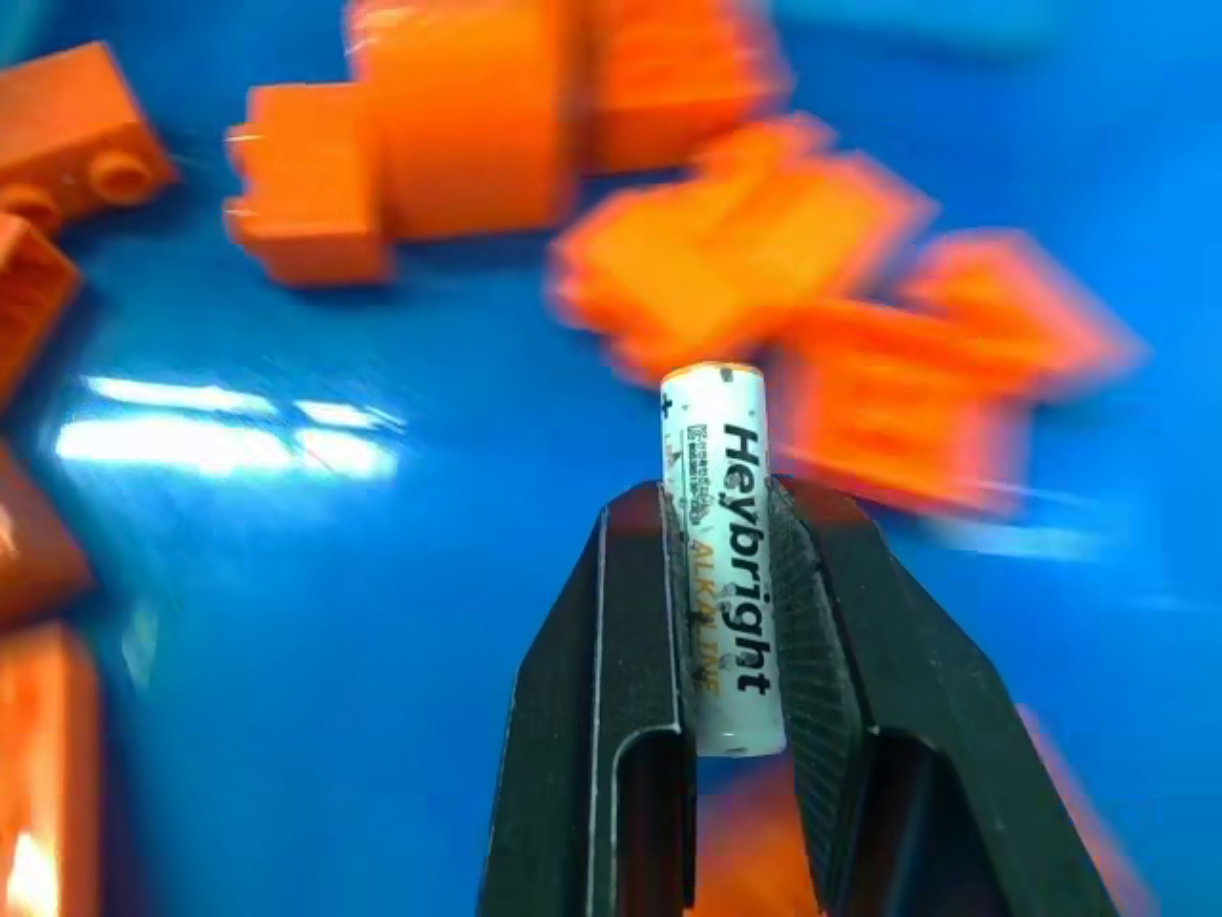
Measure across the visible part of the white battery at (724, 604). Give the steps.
Real size ≈ 5.0 cm
Edges: (710, 363), (733, 758)
Size in the image = sqrt((733 - 710)^2 + (758 - 363)^2) = 396 px
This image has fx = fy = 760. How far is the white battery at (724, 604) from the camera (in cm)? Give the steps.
Distance from the camera = focal length * real size / size in the image = 760 * 5.0 / 396 = 9.6 cm
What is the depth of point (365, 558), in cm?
12.1
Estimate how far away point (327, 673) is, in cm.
11.4
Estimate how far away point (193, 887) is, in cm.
10.1
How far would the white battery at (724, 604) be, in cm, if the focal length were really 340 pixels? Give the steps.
Distance from the camera = focal length * real size / size in the image = 340 * 5.0 / 396 = 4.3 cm
